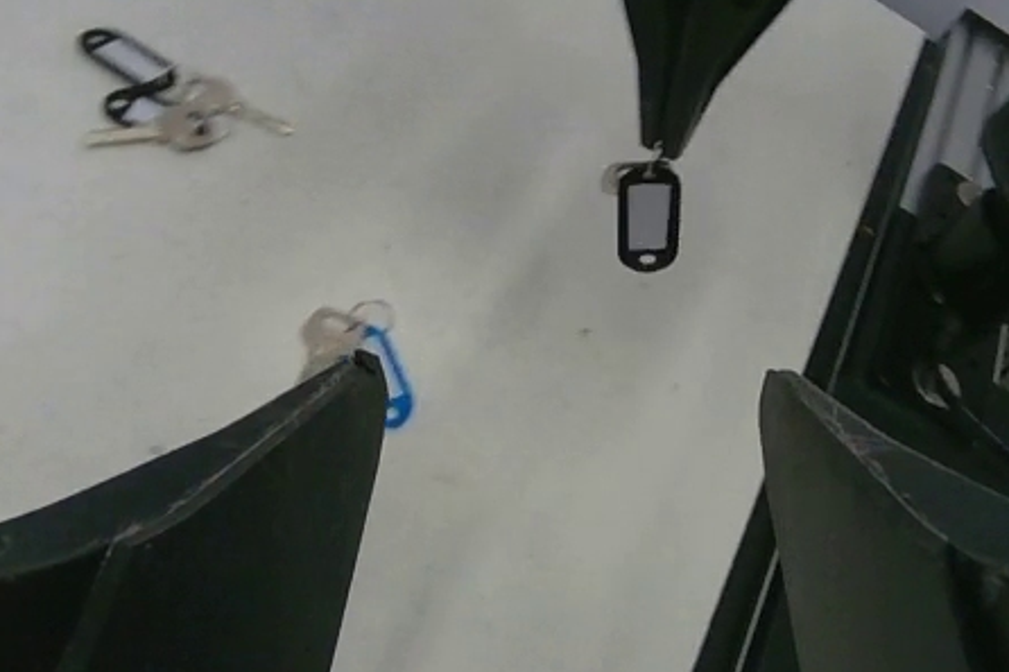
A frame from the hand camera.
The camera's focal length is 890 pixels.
A string stretched from the small silver key seen at 211,93 to the black tag seen at 650,188 would measure 239 mm.
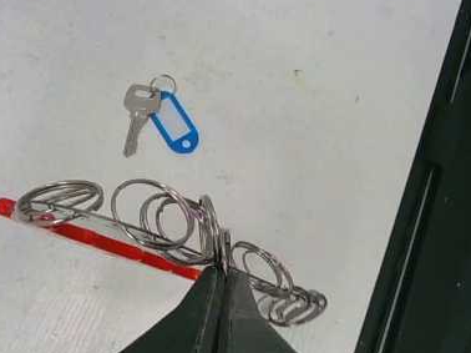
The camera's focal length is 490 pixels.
A string stretched from the red strip seen at 3,210 to the blue-tagged key seen at 177,131 would measure 123 mm.
